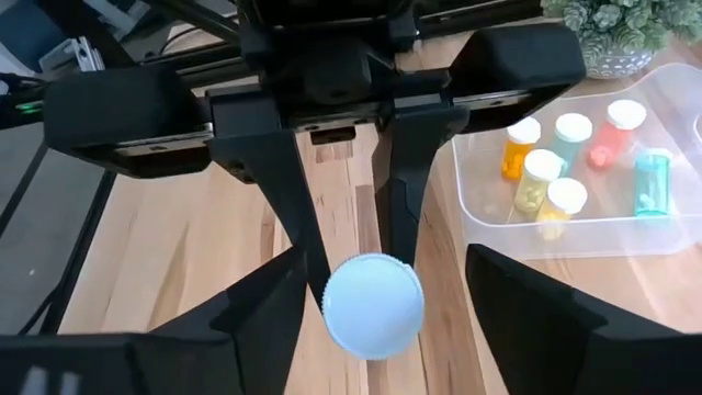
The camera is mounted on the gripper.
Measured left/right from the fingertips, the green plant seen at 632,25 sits 22 cm to the right.
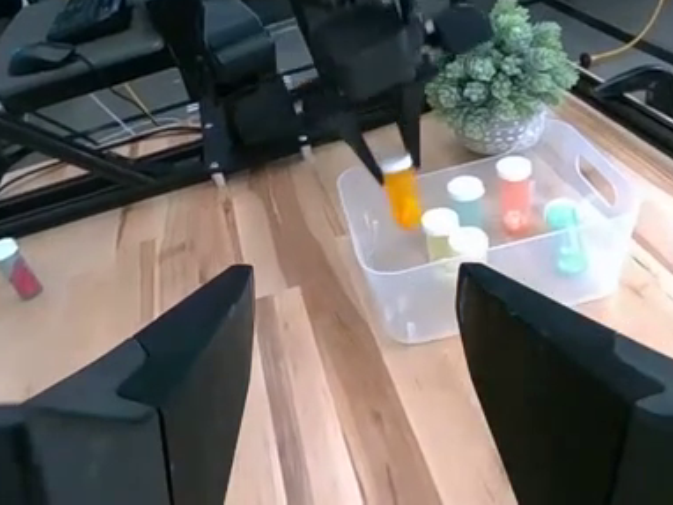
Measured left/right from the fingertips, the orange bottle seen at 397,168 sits 6 cm to the right.
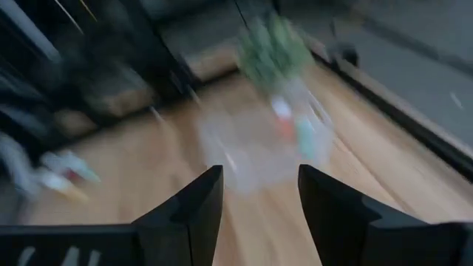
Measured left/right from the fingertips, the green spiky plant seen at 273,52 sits 5 cm to the right.
